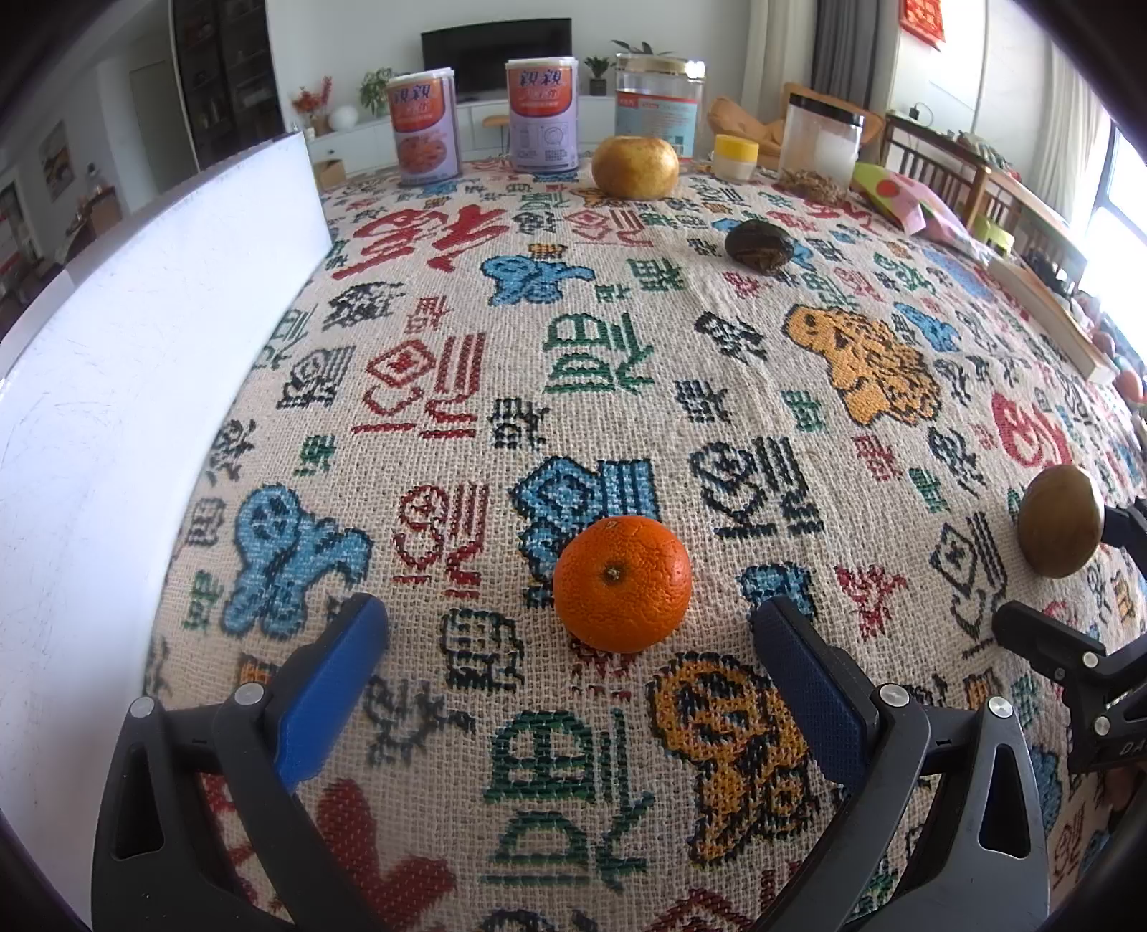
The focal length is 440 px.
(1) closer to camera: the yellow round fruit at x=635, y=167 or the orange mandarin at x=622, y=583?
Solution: orange mandarin
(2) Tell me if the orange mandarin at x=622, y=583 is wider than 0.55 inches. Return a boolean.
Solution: true
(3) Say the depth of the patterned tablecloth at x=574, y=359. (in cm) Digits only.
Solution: 17.4
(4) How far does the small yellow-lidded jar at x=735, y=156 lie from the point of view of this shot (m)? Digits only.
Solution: 0.331
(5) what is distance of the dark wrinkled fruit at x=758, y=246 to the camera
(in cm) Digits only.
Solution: 21.1
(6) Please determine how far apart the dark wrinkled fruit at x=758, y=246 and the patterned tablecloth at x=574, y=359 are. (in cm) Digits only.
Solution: 14.0
